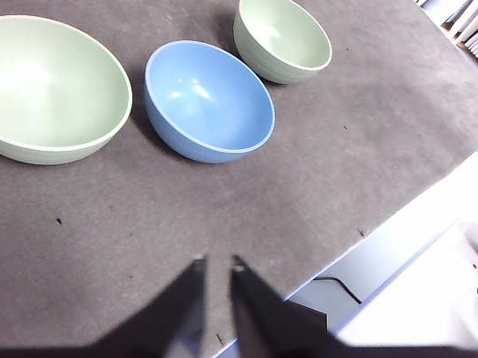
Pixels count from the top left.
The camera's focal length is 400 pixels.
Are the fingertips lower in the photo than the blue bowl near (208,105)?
Yes.
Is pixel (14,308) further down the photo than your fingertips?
Yes.
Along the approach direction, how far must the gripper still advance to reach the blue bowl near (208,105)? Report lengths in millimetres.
Estimated 342 mm.
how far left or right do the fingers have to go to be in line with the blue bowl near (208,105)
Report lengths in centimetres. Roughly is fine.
1 cm left.
